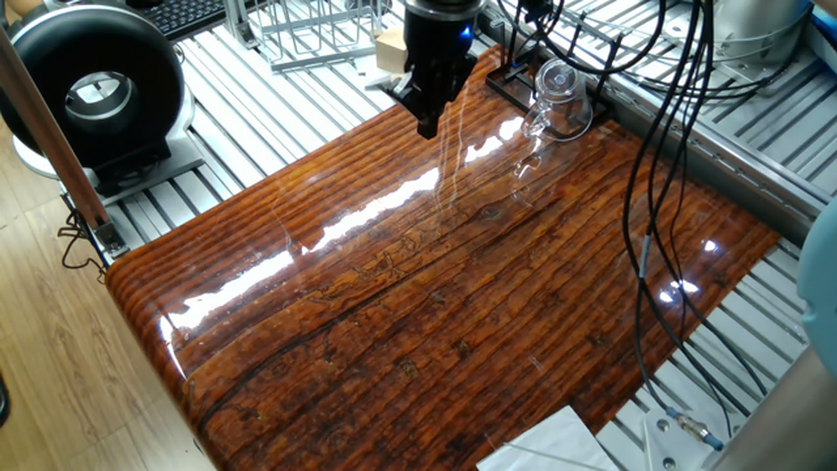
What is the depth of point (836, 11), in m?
0.36
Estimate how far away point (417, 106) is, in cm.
67.6
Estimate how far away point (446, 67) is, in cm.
67.0
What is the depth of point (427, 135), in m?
0.73
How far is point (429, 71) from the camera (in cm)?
65.4
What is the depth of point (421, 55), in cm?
63.1
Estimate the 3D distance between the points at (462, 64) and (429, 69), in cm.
6.3
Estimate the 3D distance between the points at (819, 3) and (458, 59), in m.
0.38
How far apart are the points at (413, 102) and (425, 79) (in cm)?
2.8
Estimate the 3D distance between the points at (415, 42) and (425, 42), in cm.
1.3
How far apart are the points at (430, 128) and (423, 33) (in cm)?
14.0
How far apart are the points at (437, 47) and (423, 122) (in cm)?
11.6
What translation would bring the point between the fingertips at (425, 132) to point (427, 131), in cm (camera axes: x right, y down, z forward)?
0.1, 0.1, -1.4
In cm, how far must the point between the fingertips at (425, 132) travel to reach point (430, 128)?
1.9
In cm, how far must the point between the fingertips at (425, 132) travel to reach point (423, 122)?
2.9
